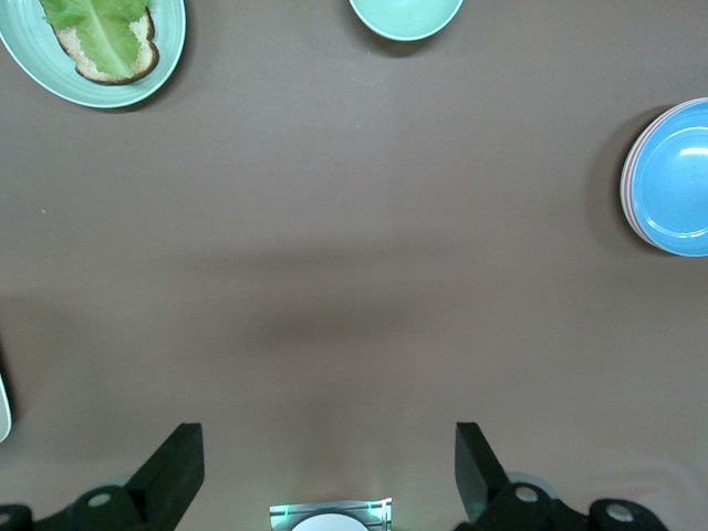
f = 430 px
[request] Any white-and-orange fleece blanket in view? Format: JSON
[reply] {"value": false}
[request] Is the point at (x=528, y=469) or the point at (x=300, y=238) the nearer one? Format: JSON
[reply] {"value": "point at (x=300, y=238)"}
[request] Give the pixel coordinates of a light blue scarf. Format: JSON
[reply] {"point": null}
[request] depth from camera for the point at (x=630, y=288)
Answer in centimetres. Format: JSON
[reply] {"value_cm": 62}
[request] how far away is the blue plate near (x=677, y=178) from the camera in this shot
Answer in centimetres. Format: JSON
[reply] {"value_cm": 57}
